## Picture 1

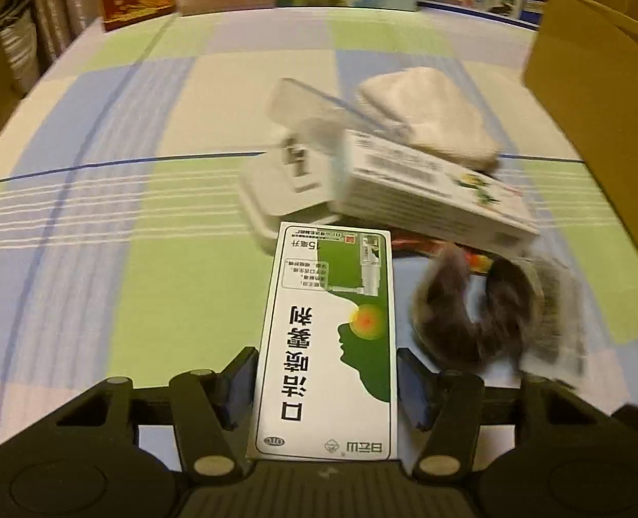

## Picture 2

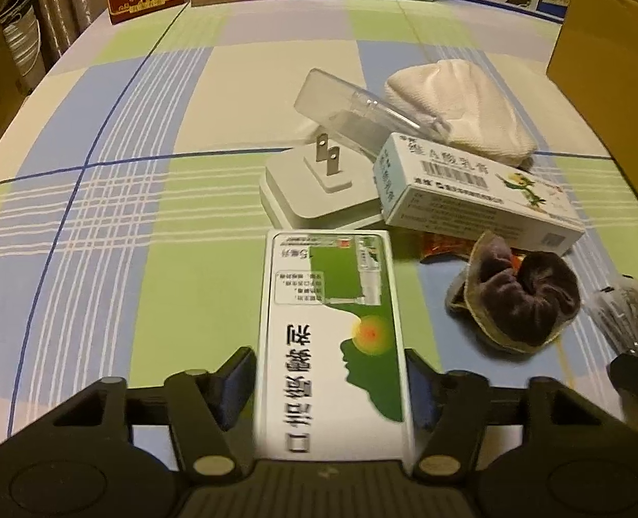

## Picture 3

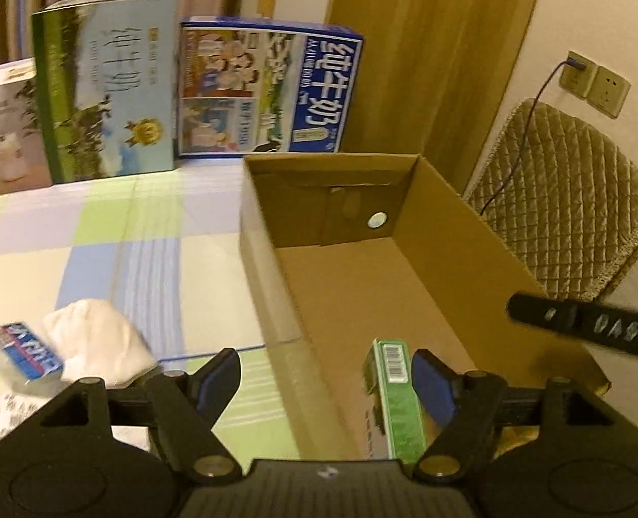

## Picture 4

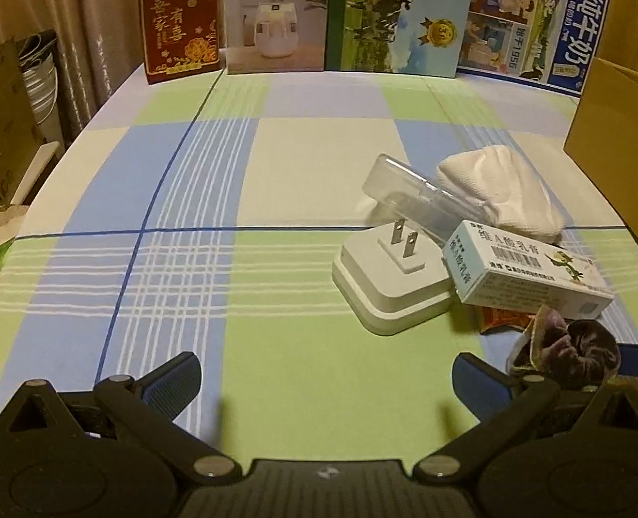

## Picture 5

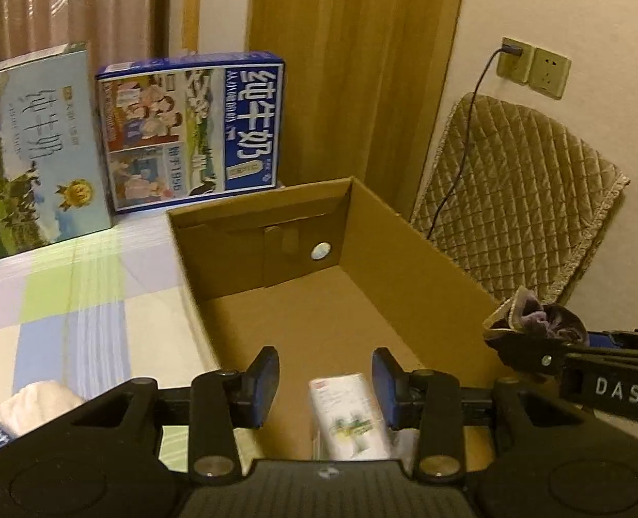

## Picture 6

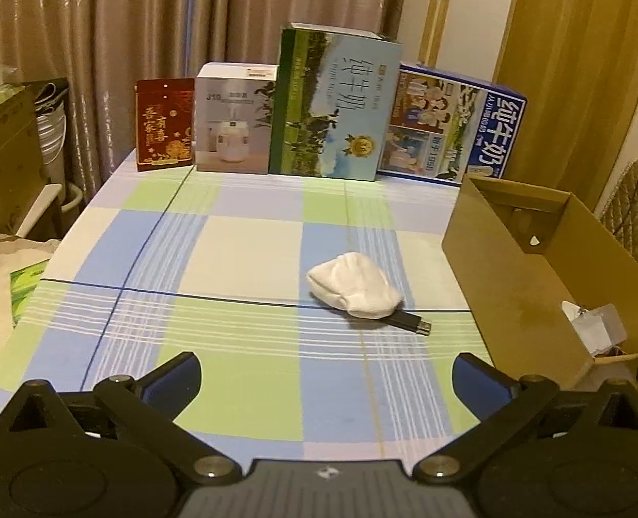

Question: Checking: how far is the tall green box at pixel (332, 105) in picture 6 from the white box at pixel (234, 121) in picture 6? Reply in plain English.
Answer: 6.7 inches

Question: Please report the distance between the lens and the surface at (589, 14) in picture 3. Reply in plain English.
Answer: That's 21.6 inches.

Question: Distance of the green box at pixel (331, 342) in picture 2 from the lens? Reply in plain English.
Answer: About 5.4 inches.

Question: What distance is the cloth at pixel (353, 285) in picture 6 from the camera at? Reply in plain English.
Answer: Roughly 17.1 inches.

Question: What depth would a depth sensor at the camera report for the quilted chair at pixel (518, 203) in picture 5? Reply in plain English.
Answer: It's 27.4 inches away.

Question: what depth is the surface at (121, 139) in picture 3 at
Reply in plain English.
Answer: It's 19.5 inches away.

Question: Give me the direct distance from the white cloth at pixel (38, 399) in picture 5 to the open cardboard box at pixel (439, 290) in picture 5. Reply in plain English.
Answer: Somewhere around 14.9 inches.

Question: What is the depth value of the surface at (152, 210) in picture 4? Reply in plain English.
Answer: That's 11.2 inches.

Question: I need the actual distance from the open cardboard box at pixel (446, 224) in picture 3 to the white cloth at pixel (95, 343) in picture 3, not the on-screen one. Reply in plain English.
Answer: Looks like 14.8 inches.

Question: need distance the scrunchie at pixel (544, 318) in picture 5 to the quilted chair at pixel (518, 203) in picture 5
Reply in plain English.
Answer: My estimate is 23.5 inches.

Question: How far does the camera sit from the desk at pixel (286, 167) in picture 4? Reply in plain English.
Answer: Estimated at 12.9 inches.

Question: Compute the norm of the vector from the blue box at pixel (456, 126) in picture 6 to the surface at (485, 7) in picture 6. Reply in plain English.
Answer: The distance is about 14.3 inches.

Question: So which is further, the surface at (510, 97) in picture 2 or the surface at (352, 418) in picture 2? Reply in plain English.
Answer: I'd go with the surface at (510, 97) in picture 2.

